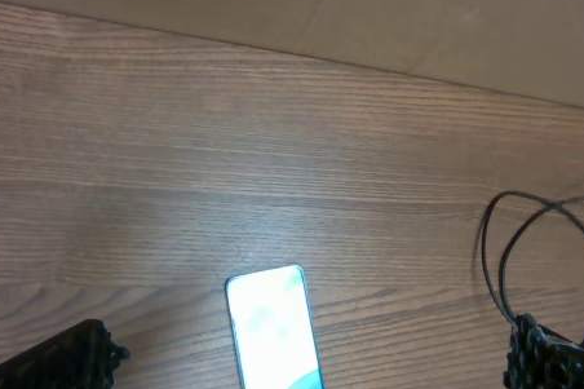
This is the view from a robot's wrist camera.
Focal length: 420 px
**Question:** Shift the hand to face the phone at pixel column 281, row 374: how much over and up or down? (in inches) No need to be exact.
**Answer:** For a straight-on approach to the phone at pixel column 281, row 374, shift the end effector 1 inch left and 10 inches down.

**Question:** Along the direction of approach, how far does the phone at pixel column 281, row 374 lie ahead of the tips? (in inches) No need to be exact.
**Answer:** To be level with the phone at pixel column 281, row 374, the gripper must still advance 8 inches.

